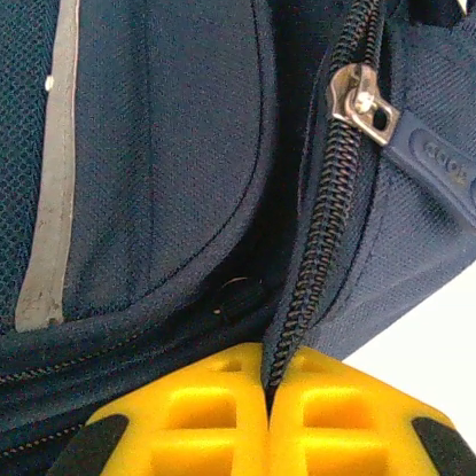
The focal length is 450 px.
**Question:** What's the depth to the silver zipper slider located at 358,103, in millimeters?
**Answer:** 79 millimeters.

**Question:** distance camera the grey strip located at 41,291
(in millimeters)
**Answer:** 88 millimeters.

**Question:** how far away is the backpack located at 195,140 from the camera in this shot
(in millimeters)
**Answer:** 102 millimeters.

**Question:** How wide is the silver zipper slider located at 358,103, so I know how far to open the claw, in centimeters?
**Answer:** 1.4 centimeters.

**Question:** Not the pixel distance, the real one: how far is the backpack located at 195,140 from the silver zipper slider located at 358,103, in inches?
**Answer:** 1.6 inches.

